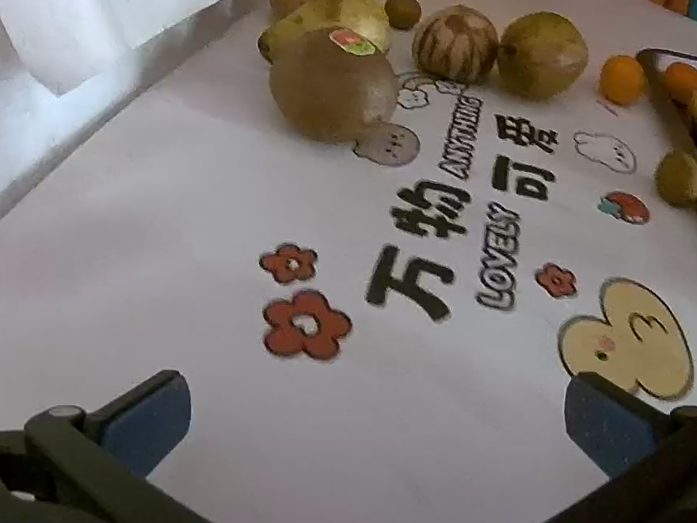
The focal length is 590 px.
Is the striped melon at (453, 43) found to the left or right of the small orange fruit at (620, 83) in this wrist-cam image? left
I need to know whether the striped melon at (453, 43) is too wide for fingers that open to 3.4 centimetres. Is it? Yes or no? yes
